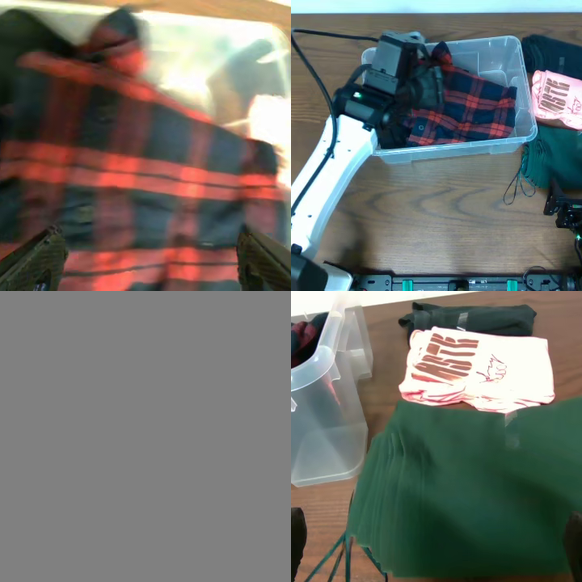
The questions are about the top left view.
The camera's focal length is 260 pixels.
How far are the fingers' ends from the plaid shirt at (126, 162) in cm? Tell me briefly.
I estimate 11.2 centimeters.
